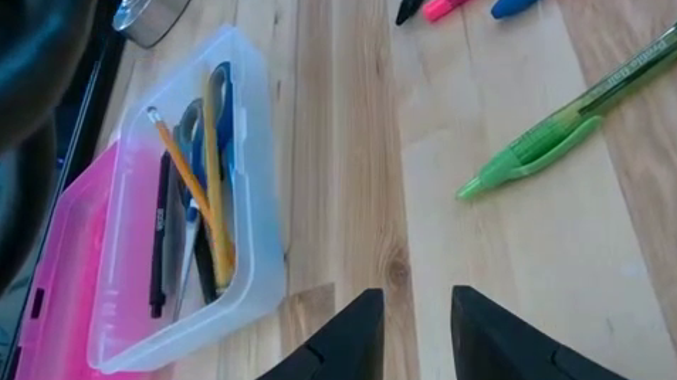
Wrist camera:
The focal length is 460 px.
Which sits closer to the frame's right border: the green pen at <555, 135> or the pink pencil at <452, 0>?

The green pen.

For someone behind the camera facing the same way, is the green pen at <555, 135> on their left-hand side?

No.

